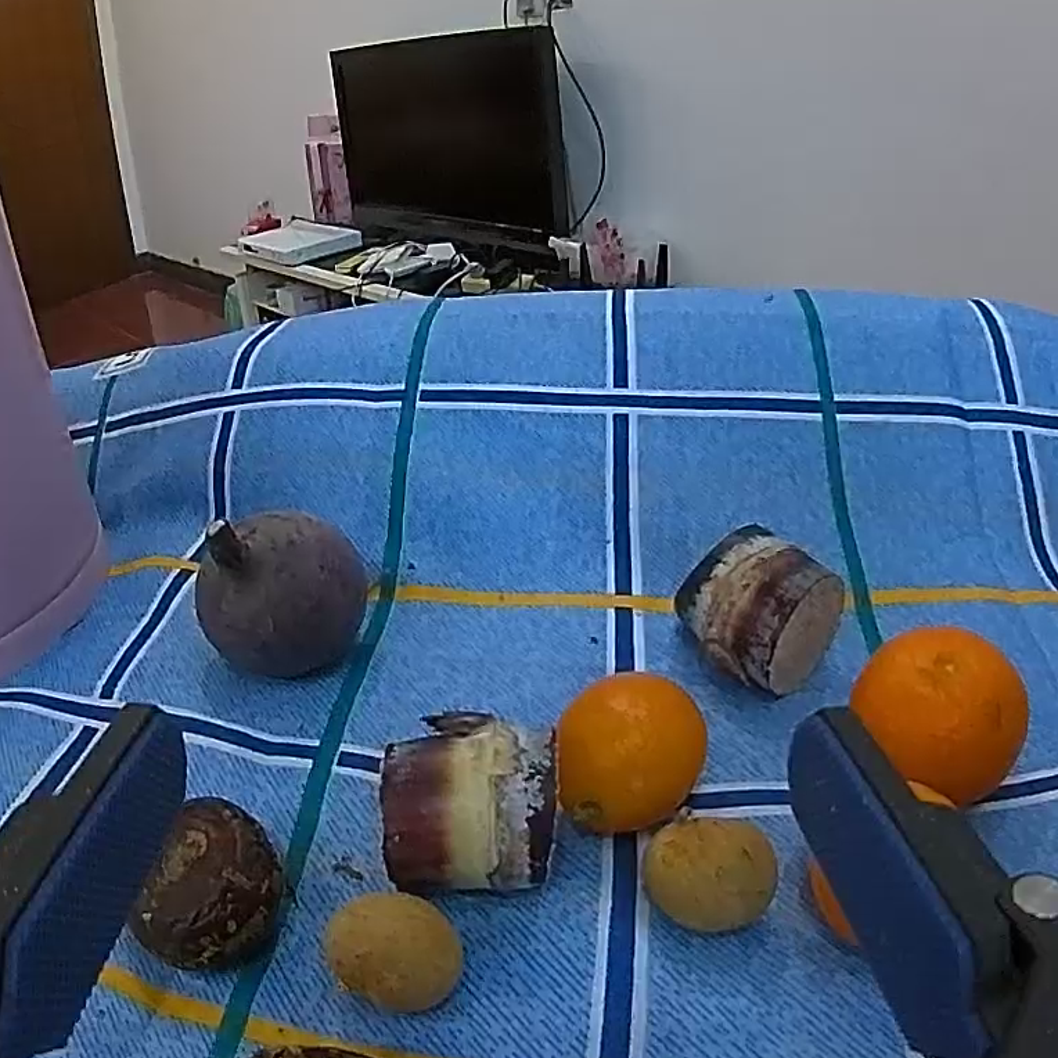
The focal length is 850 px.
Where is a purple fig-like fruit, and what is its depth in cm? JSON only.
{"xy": [284, 575], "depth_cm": 23.0}
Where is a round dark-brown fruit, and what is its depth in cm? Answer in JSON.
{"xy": [208, 906], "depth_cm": 15.3}
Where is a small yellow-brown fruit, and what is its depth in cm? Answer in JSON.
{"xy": [392, 949], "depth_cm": 14.6}
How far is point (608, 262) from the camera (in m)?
1.573
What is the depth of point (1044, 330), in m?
0.291
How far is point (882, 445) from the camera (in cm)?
28.5
